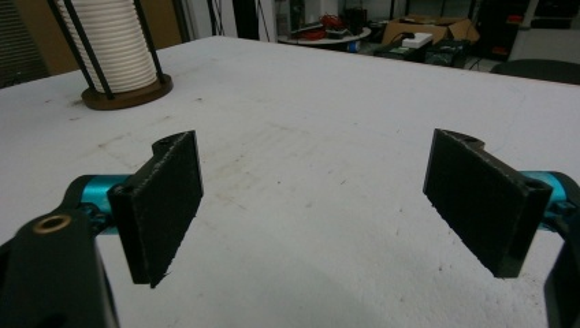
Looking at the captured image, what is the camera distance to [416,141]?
9.50 inches

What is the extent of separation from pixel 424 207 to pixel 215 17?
1320 millimetres

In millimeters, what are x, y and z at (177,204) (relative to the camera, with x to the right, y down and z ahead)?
(-33, 12, 87)

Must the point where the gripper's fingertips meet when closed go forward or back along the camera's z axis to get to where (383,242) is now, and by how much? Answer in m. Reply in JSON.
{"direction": "forward", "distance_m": 0.047}

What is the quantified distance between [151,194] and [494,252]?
90 mm

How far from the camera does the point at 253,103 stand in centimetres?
32.7

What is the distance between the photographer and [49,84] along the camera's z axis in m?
0.45

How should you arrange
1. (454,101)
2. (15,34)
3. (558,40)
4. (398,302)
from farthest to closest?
(15,34) → (558,40) → (454,101) → (398,302)

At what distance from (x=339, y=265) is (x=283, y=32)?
301.7 centimetres

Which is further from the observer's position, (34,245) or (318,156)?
(318,156)

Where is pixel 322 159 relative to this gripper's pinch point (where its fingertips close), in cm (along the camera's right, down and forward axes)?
(1.6, -1.0, 11.7)

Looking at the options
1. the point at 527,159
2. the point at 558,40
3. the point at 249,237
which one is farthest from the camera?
the point at 558,40

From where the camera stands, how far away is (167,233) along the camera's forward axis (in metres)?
0.08

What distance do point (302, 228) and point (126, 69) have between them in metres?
0.30

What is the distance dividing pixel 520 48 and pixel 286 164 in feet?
5.47

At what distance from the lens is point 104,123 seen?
312 millimetres

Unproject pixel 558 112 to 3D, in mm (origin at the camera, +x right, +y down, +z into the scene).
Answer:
(240, -45, 264)

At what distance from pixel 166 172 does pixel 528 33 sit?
70.44 inches

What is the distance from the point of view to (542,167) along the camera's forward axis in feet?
0.67

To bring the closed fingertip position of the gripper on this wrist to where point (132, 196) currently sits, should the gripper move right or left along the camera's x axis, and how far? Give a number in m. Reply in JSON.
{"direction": "left", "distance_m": 0.044}

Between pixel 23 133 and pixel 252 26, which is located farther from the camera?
pixel 252 26

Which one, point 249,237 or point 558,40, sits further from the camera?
point 558,40

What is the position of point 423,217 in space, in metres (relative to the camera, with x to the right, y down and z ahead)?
(0.078, 0.032, 0.172)

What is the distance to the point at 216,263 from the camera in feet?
0.51

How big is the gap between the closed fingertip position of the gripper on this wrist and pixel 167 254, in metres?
0.06

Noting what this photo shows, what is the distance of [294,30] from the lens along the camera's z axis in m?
2.79

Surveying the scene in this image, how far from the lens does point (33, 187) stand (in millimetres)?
224
